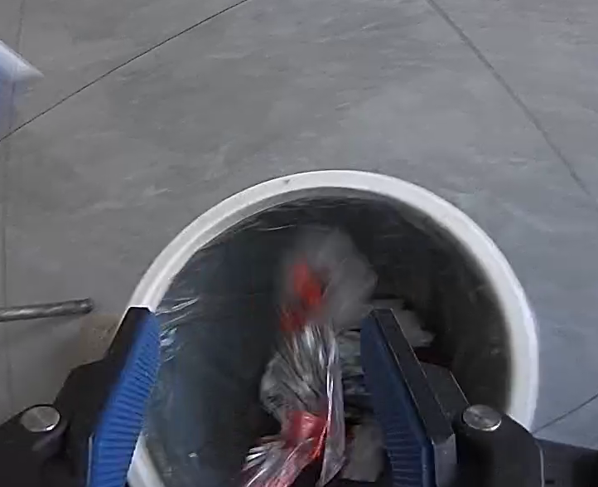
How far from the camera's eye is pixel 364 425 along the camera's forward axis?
41.9cm

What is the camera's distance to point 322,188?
0.319 m

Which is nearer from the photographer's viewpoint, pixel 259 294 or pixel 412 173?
pixel 259 294

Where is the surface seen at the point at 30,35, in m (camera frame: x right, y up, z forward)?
(-0.650, 0.495, 1.037)

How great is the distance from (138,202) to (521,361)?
590mm

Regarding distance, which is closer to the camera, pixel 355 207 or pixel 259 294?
pixel 355 207

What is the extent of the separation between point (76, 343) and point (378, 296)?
0.429 metres

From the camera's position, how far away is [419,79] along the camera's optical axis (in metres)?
0.657

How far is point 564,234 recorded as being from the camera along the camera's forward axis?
0.520 metres

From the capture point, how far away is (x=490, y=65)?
63.5 cm

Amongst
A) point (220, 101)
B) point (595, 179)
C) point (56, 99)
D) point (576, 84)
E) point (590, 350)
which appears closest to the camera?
point (590, 350)

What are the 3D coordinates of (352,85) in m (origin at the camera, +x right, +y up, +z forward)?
(0.076, 0.217, 0.684)

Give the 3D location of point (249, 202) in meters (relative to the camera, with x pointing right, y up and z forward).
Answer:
(-0.032, 0.027, 0.328)

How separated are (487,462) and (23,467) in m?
0.070

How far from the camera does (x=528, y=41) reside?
24.84 inches

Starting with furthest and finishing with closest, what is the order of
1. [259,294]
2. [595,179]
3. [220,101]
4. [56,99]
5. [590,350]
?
[56,99], [220,101], [595,179], [590,350], [259,294]

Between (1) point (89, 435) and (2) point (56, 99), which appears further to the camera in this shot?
(2) point (56, 99)

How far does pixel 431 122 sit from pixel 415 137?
1.18 inches

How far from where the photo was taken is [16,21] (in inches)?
43.55

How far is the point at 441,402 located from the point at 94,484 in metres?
0.060

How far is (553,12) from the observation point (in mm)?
639

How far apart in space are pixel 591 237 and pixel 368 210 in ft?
1.126

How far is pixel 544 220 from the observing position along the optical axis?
53.3 centimetres
